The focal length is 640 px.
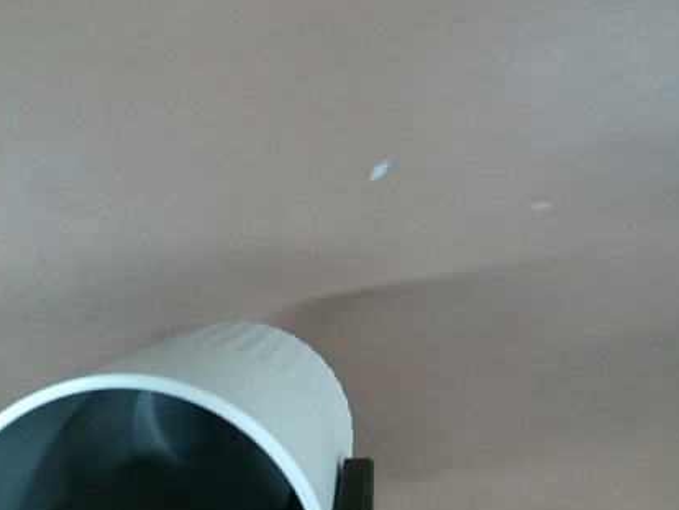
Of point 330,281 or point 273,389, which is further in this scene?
point 330,281

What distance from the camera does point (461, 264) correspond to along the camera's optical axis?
0.257 m

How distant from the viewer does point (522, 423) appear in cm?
26.2

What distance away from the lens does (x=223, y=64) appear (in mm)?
256

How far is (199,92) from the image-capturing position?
258 mm

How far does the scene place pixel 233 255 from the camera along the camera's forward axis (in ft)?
0.869

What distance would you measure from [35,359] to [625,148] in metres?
0.261

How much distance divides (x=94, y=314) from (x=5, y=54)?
0.111m

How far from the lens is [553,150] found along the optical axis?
24.8cm

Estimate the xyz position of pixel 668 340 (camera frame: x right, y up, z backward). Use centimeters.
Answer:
(13.5, -3.5, -25.2)

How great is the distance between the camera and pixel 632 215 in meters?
0.248

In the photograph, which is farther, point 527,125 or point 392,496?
point 392,496

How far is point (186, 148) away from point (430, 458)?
16.4 centimetres

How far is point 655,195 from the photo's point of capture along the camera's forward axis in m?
0.246

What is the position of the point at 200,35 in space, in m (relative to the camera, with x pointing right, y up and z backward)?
(-0.055, 0.087, -0.256)

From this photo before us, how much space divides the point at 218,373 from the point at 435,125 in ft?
0.479
